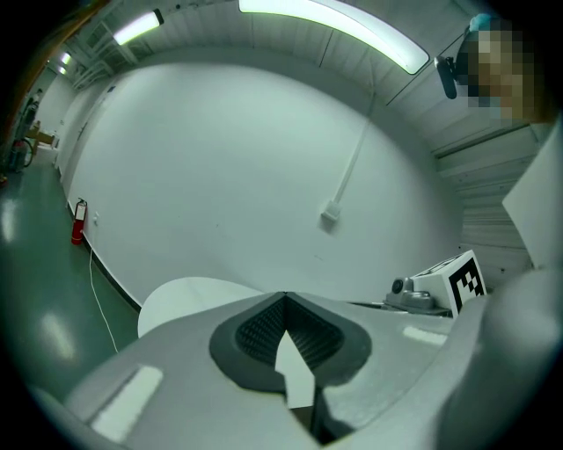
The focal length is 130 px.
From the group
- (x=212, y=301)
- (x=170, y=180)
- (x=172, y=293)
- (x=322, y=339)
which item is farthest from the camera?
(x=170, y=180)

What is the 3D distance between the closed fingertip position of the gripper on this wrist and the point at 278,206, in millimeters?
615

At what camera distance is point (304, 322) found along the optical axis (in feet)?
0.258

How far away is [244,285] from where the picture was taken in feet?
2.191

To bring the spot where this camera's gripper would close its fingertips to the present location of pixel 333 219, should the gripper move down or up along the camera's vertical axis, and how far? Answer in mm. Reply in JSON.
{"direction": "up", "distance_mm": 91}

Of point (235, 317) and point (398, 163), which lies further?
point (398, 163)

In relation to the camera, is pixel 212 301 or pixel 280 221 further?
pixel 280 221

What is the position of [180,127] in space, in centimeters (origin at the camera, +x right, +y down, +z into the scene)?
(-68.6, -66.7, 64.1)

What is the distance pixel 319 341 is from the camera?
0.063 meters

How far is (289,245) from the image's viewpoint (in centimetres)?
71.0

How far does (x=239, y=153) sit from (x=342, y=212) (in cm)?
68.4

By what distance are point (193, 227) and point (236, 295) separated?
43.9 centimetres

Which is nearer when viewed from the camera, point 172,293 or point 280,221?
point 172,293

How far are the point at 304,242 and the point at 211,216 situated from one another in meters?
0.529

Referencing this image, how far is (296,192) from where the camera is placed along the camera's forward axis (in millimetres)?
710

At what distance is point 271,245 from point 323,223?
1.025 ft

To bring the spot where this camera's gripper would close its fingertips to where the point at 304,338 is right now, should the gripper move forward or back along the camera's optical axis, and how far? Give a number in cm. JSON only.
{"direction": "back", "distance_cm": 3.2}

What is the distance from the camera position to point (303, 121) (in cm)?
70.9

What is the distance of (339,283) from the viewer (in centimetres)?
73.8

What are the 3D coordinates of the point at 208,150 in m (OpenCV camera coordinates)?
(-0.440, -0.449, 0.664)

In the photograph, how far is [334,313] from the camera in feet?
0.226

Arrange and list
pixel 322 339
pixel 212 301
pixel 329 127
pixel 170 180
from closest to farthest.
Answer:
1. pixel 322 339
2. pixel 212 301
3. pixel 170 180
4. pixel 329 127

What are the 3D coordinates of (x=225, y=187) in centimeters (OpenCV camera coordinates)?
(-31.0, -21.1, 67.7)

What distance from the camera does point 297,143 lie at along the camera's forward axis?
2.319 feet

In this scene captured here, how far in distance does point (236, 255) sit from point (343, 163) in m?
0.829

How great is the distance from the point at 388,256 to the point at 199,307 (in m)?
1.094

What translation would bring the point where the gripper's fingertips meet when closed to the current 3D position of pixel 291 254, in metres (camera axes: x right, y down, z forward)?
(0.042, 0.101, 0.602)
